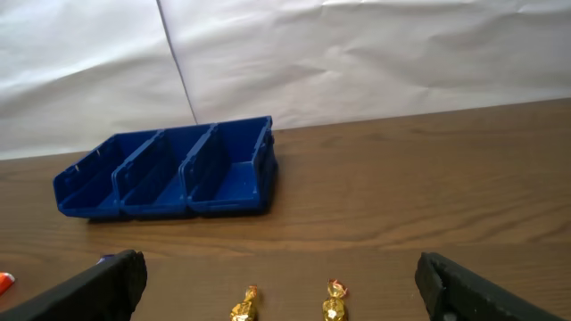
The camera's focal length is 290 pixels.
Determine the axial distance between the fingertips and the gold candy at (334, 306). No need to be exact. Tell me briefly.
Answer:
Roughly 9 cm.
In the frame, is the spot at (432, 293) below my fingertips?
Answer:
Yes.
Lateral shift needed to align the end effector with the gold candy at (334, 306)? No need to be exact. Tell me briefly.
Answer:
Something like 4 cm right.
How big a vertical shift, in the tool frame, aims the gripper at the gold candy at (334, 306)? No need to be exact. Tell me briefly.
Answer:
Shift 15 cm down to line up.
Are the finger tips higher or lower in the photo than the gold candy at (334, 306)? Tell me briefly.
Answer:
The finger tips are higher in the photo.
